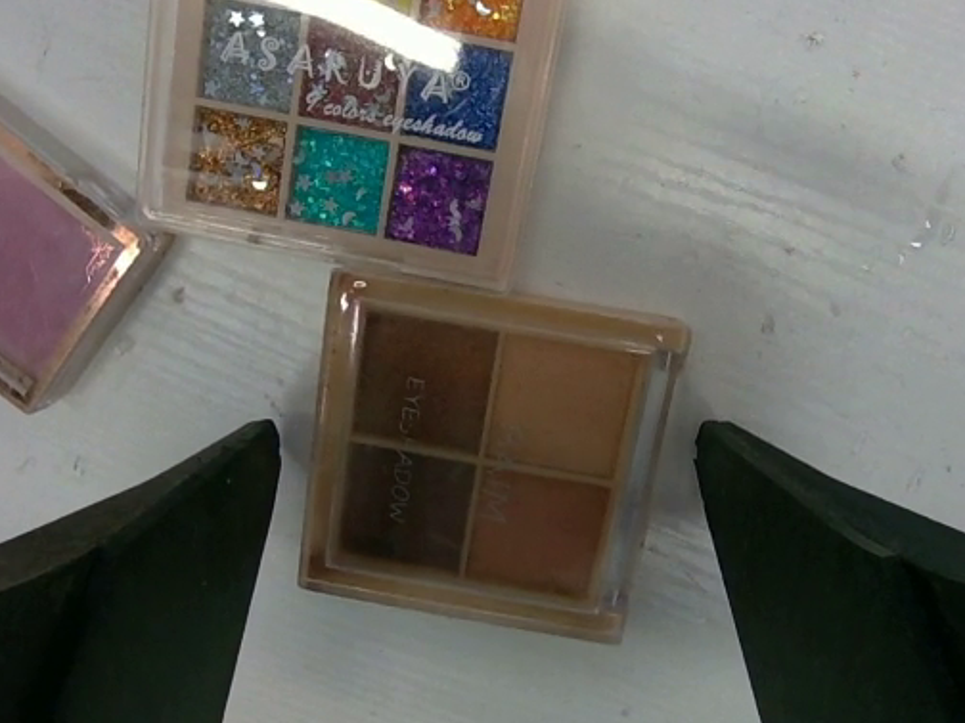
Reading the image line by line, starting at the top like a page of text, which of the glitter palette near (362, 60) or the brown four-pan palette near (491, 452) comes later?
The brown four-pan palette.
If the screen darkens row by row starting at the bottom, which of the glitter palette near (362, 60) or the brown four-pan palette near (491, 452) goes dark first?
The brown four-pan palette.
